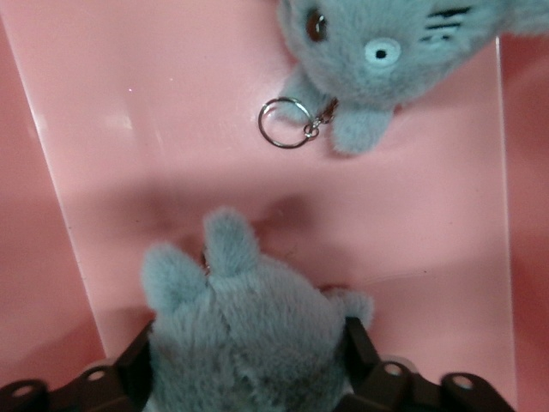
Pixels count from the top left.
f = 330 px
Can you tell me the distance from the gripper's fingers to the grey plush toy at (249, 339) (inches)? 2.3 inches.
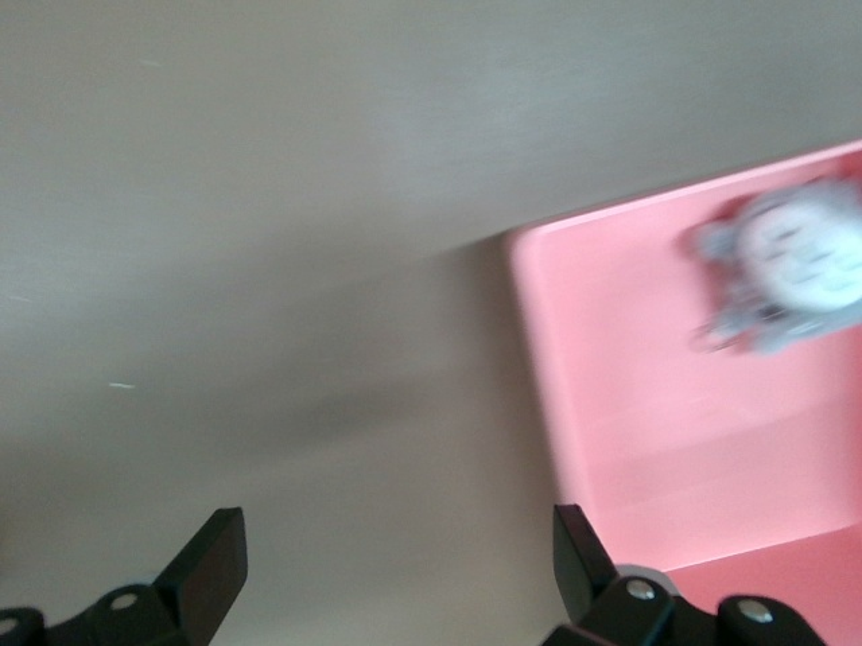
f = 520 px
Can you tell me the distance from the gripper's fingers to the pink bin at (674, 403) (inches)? 11.3 inches.
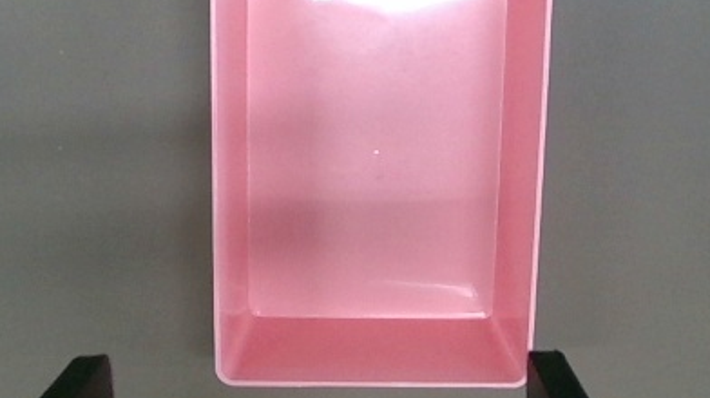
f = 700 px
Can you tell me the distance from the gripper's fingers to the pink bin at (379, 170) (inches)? 17.6 inches.
